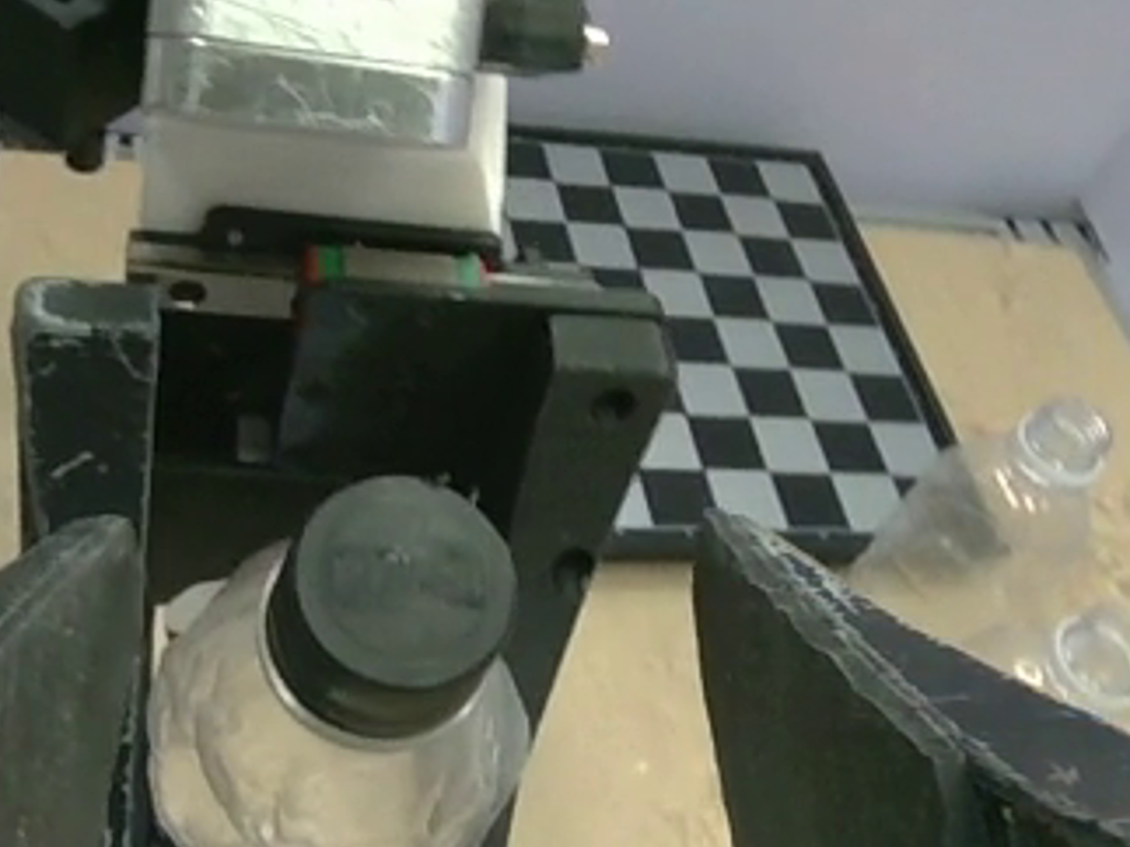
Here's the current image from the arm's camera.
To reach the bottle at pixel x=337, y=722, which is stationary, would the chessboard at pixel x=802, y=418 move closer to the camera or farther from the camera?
Closer
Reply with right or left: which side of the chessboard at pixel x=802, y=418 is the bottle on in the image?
Left
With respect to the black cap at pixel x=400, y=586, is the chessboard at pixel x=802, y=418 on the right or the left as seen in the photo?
Right
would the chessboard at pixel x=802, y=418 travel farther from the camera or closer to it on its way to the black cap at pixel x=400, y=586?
Closer
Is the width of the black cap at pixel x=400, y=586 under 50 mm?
Yes
